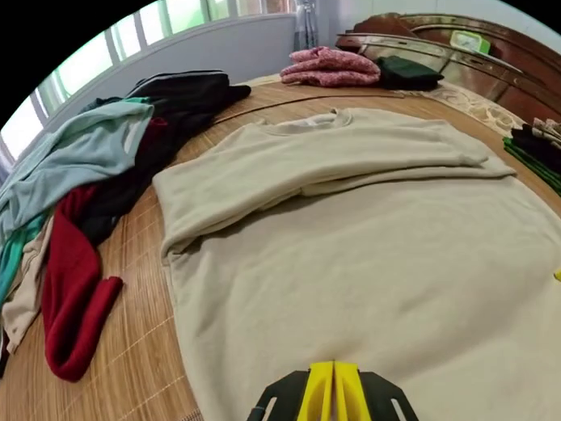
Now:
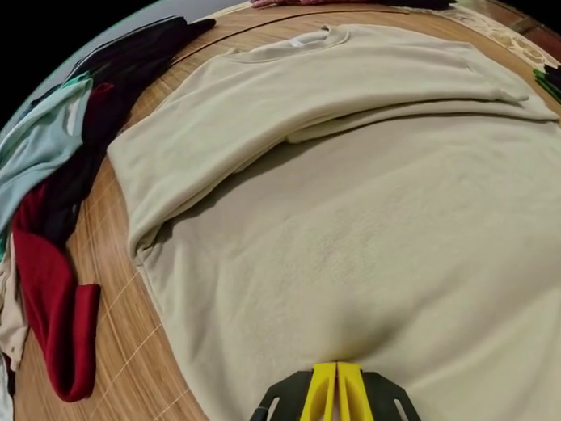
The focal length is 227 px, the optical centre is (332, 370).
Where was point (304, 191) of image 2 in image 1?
[312, 227]
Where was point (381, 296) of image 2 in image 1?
[370, 300]
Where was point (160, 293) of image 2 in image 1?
[179, 289]
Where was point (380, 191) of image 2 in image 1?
[370, 229]
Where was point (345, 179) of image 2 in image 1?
[344, 221]
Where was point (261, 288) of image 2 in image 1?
[270, 290]
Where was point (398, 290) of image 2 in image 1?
[385, 296]
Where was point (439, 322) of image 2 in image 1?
[422, 322]
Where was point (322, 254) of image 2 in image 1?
[323, 269]
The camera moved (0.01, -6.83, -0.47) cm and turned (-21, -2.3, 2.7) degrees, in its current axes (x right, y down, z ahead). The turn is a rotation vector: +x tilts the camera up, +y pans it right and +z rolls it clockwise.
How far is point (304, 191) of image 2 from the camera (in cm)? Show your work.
Match in image 1: (312, 227)
Lens distortion: too large to triangulate
Depth by eye ≈ 14.3 cm
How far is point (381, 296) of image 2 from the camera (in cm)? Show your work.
Match in image 1: (370, 300)
Lens distortion: small
With the camera's turn undone = (370, 300) rotated by (21, 2.3, -2.7) degrees = (383, 188)
Disparity in y = 188 - 296 = -108 px
Pixels from centre = 188 - 370 = -182 px
Depth = (focal length × move down - pixels from centre × move ahead) / disparity = (227 × (-6.83) - (-182) × (-0.47)) / (-108) = (-1550.41 - 85.54) / (-108) = -1635.95 / (-108) = 15.1 cm
